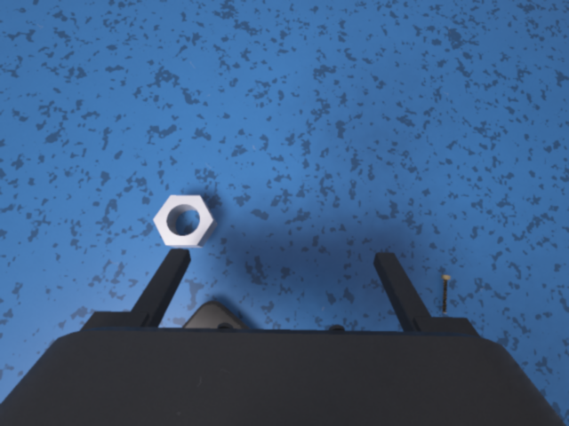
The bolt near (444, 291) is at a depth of 18.0 cm.
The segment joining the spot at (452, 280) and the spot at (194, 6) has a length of 30.3 cm.
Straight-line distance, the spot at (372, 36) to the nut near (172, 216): 22.8 cm.
